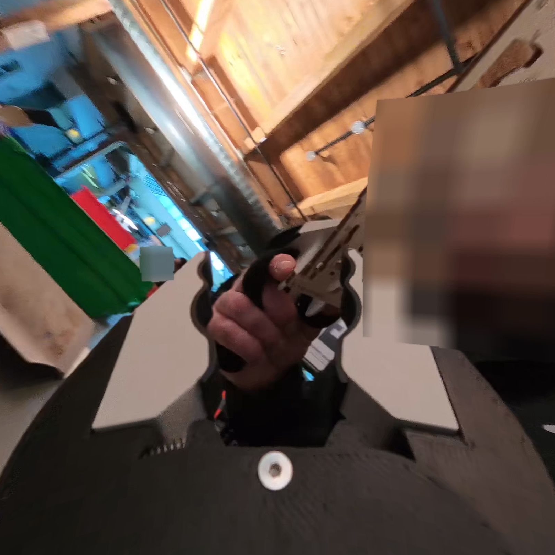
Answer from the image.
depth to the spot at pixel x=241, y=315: 21.5 centimetres
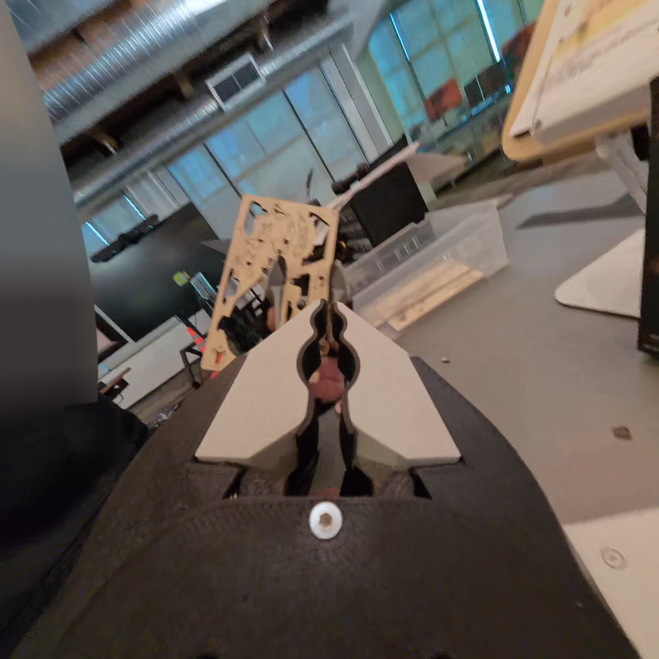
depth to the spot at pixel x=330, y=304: 24.3 centimetres
